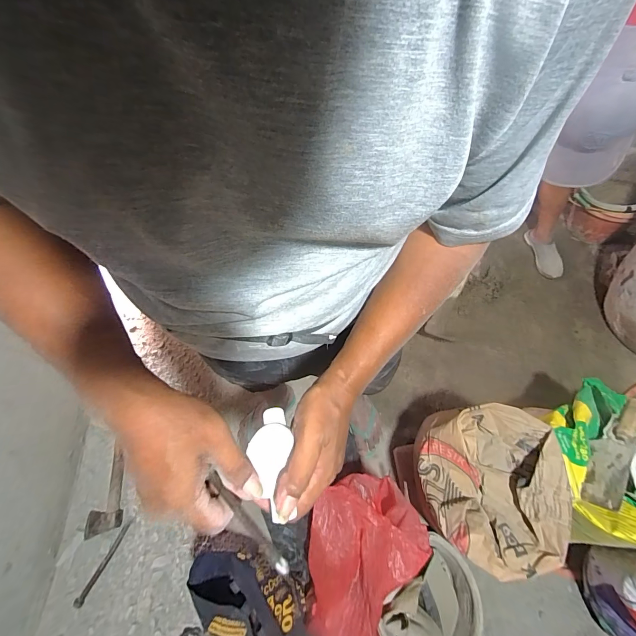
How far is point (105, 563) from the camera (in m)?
0.946
